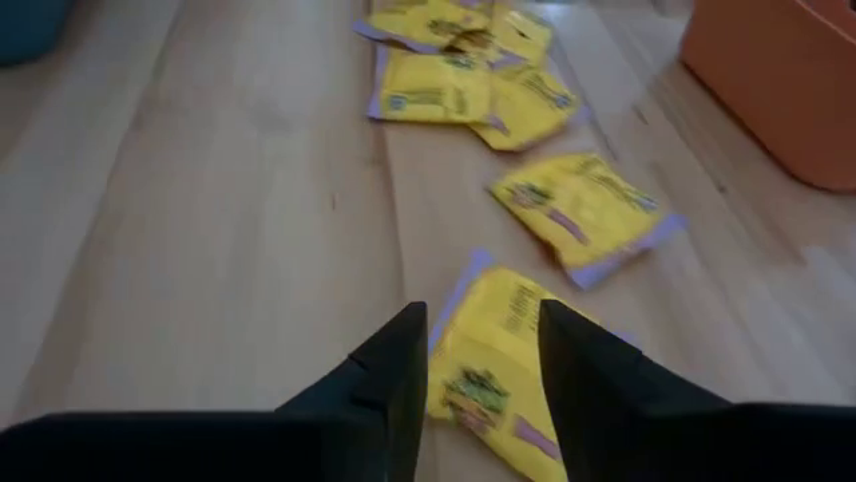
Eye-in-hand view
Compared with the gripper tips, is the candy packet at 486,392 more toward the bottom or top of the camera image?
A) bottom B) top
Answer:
A)
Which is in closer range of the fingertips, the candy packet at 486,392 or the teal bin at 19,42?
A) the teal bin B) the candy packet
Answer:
B)
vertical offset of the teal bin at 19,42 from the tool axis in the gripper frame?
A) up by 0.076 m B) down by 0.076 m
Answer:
A)
